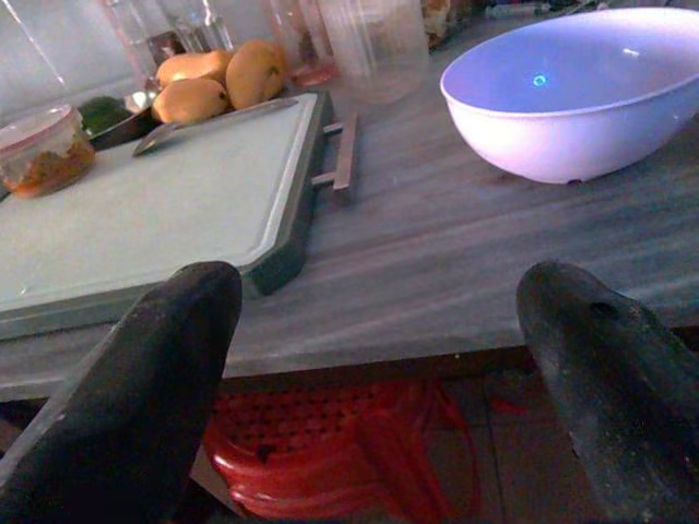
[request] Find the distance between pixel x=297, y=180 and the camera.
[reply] 30.2 centimeters
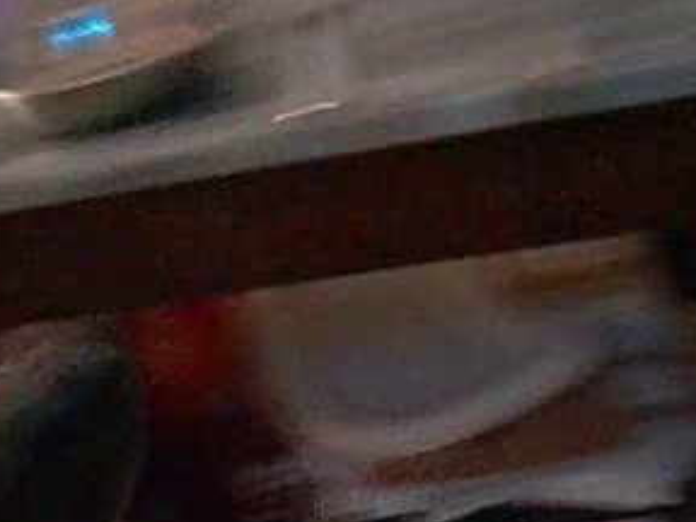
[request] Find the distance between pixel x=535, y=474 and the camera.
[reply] 84.0 centimeters
